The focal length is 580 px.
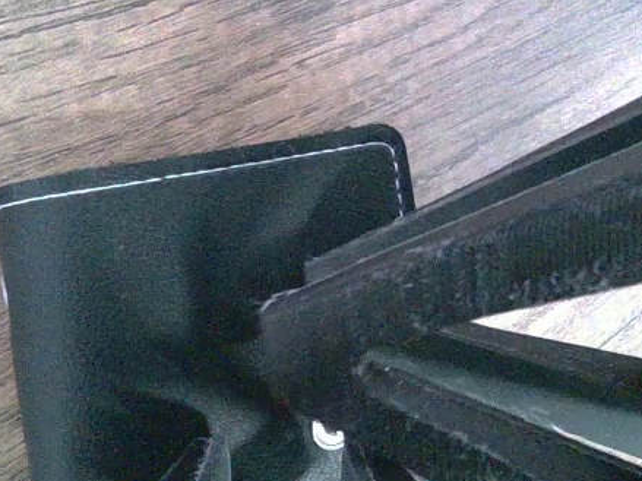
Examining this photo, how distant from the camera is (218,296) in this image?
98 millimetres

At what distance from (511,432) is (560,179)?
0.032 m

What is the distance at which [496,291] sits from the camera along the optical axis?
0.062 metres

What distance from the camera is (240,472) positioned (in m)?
0.102

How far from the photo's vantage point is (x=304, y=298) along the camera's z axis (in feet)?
0.251

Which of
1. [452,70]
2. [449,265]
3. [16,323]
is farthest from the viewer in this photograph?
[452,70]

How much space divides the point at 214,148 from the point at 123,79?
21mm

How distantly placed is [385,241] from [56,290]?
0.171ft

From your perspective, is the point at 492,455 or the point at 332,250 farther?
the point at 332,250

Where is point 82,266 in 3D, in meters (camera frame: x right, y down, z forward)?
(-0.037, 0.004, 0.087)

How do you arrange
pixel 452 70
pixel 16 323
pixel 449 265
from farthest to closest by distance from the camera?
pixel 452 70, pixel 16 323, pixel 449 265

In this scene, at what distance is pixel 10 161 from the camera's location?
96 mm

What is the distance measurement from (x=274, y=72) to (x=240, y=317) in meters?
0.053

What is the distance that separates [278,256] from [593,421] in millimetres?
59

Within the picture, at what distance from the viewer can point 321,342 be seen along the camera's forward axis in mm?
76

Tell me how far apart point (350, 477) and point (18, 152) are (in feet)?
0.253

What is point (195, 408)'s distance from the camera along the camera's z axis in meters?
0.096

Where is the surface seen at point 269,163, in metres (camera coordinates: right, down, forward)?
(-0.009, -0.014, 0.101)

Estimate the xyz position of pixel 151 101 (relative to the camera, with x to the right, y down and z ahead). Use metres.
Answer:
(-0.032, -0.026, 0.108)

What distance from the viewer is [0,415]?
0.094 metres

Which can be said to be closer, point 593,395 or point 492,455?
point 492,455

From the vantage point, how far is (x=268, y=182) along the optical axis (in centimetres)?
10.1

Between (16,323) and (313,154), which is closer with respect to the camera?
(16,323)
